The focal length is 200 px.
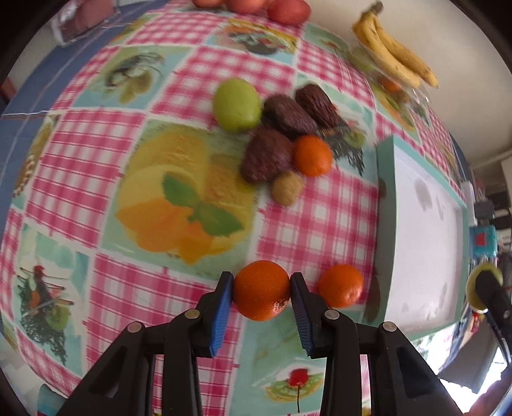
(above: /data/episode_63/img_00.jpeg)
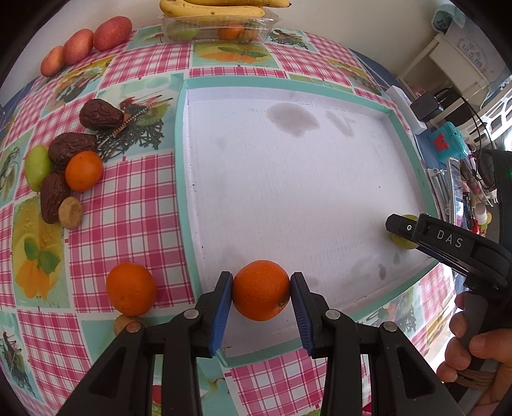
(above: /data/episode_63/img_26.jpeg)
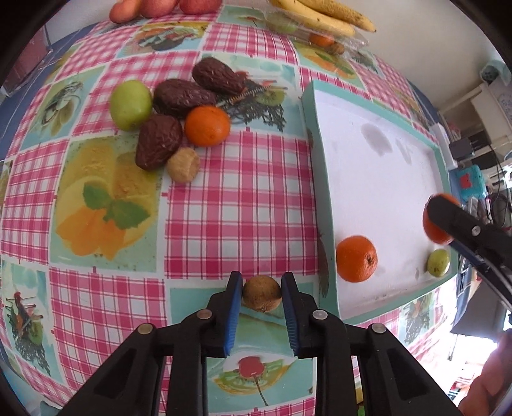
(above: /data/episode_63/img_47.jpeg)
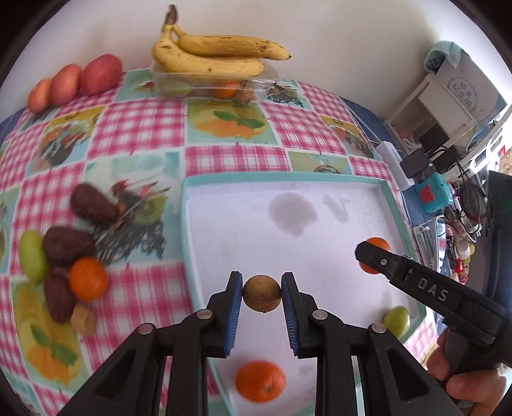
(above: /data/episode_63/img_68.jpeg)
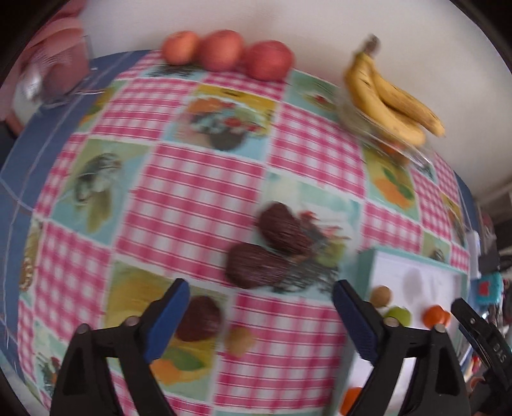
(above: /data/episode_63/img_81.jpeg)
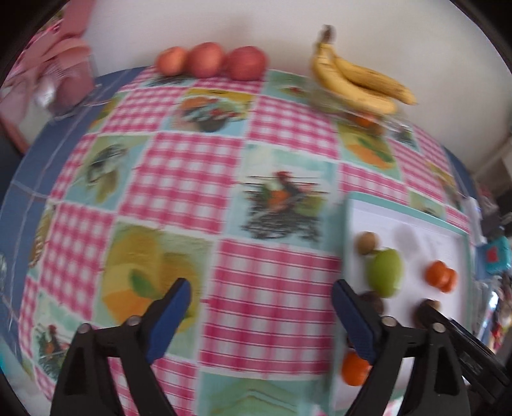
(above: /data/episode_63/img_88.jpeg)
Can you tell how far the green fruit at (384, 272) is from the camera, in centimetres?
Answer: 15.0 centimeters
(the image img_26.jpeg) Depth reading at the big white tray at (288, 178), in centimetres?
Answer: 16.3 centimeters
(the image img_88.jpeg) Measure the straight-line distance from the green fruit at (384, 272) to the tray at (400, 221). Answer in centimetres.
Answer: 10.7 centimeters
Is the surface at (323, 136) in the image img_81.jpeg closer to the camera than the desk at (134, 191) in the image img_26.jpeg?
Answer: nope
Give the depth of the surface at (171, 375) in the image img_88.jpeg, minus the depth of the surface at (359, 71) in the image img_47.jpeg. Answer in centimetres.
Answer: -10.3 centimeters
